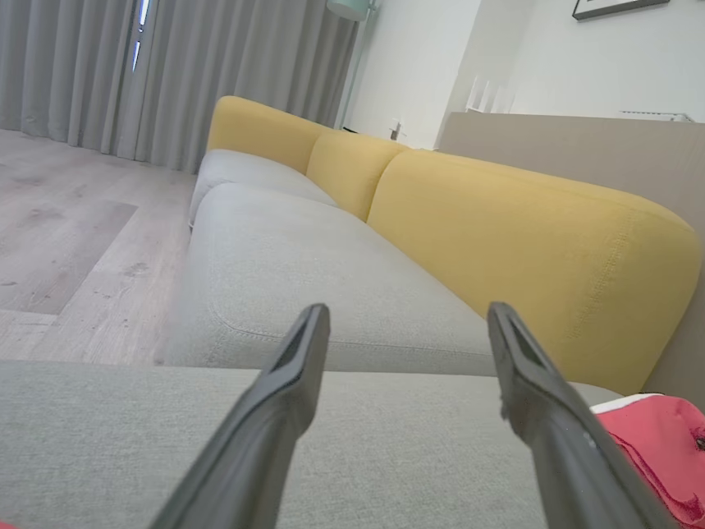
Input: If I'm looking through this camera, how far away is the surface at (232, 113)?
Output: Roughly 2.58 m.
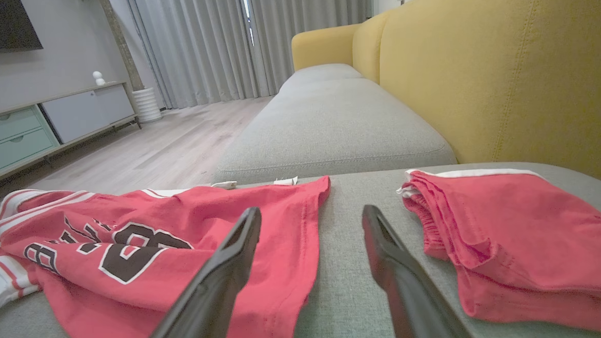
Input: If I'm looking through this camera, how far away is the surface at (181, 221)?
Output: Roughly 0.26 m.
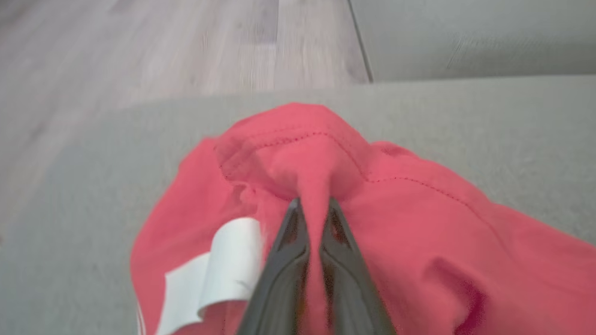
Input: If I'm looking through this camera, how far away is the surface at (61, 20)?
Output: Roughly 1.24 m.
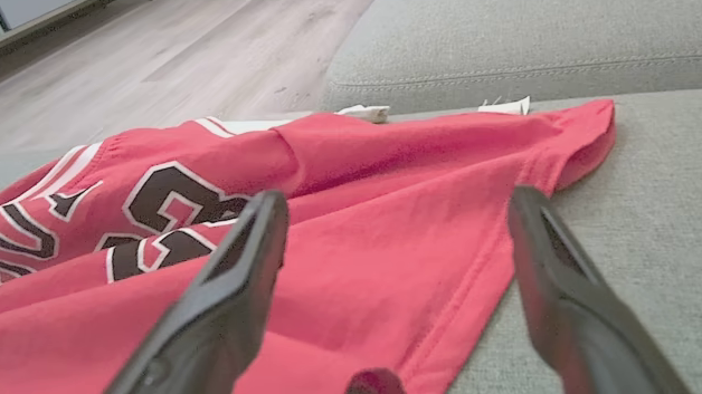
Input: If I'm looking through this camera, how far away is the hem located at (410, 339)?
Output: Roughly 0.20 m.
